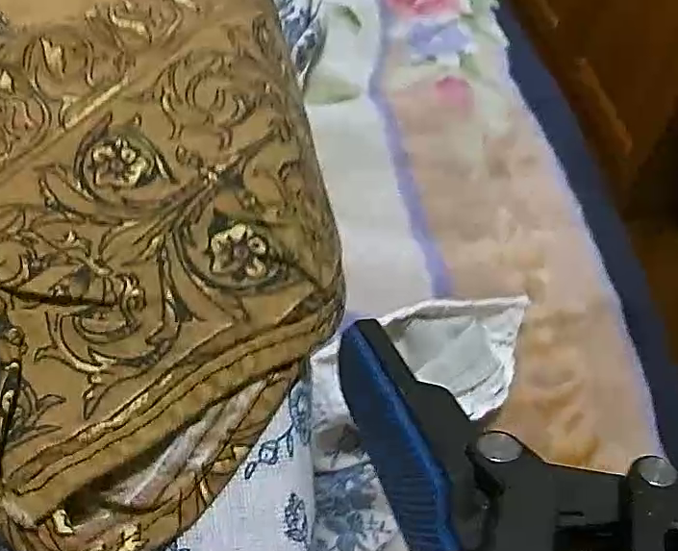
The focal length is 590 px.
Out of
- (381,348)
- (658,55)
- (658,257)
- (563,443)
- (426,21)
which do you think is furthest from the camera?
(658,257)

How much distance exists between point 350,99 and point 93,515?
49.7 centimetres

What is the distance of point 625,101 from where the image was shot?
1114 millimetres

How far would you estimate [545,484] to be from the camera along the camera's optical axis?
0.079m

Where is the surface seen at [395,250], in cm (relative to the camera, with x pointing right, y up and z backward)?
(4.5, 1.8, -46.9)

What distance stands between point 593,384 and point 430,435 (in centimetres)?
39.7

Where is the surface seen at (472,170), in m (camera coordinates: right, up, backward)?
(0.122, 0.088, -0.525)

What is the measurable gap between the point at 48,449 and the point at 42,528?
16 mm

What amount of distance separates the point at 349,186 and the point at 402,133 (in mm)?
84

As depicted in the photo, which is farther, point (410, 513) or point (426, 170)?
point (426, 170)

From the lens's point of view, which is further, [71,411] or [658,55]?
[658,55]

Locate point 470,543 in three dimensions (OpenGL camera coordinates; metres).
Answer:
(0.018, -0.034, -0.070)

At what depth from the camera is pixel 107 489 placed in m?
0.107

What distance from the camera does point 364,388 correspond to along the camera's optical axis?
10.5cm

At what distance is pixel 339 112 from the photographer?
0.539 m

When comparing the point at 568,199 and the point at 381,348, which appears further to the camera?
the point at 568,199

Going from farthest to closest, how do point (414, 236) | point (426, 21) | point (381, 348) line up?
point (426, 21)
point (414, 236)
point (381, 348)

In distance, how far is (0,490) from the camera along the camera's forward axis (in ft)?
0.309

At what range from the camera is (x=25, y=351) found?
0.111 metres

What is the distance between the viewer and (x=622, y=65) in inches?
42.93

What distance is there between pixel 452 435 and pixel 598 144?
52.29 inches

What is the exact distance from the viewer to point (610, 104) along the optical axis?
3.846ft

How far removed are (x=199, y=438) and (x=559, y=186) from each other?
486 millimetres
